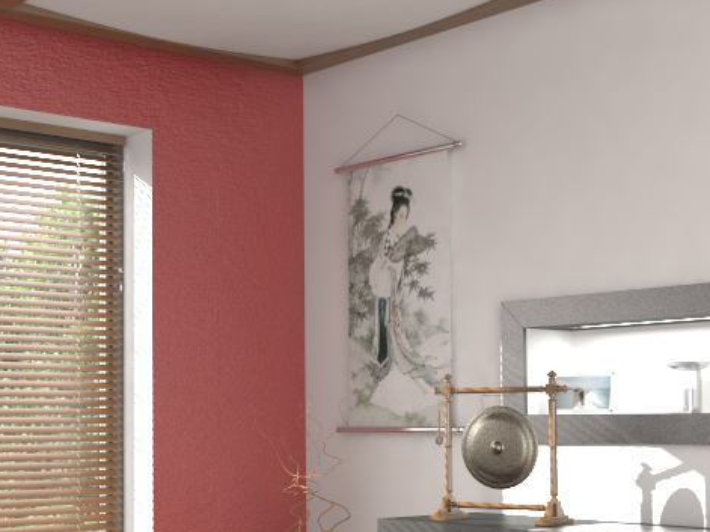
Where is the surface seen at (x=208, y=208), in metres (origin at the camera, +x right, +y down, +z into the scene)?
(-0.60, -0.23, 5.46)

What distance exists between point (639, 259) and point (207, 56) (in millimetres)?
1839

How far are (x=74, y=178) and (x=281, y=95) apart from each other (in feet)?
3.31

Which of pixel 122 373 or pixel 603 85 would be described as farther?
pixel 122 373

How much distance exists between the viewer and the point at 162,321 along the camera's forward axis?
5249 mm

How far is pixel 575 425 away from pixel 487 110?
4.04 feet

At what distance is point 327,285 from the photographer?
18.6 ft

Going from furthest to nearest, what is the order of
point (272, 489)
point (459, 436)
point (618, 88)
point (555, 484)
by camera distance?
point (272, 489)
point (459, 436)
point (618, 88)
point (555, 484)

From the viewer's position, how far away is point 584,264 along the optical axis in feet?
15.5

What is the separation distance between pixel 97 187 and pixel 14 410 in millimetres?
996

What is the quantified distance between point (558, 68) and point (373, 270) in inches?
44.0

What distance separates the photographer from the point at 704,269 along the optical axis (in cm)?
439

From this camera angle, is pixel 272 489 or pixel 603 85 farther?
pixel 272 489

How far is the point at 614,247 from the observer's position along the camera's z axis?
15.2 ft

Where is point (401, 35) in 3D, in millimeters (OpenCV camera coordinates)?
(166, -847, 5052)

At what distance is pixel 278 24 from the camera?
15.5ft

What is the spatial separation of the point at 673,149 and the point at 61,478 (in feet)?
8.39

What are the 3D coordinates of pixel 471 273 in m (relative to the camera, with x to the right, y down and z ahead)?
(0.43, 0.03, 5.10)

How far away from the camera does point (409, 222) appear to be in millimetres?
5329

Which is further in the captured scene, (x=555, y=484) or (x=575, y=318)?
(x=575, y=318)

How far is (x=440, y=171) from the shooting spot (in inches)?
206

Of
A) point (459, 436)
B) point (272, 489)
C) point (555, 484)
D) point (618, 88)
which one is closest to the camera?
point (555, 484)

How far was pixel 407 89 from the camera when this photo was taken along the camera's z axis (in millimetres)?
5417
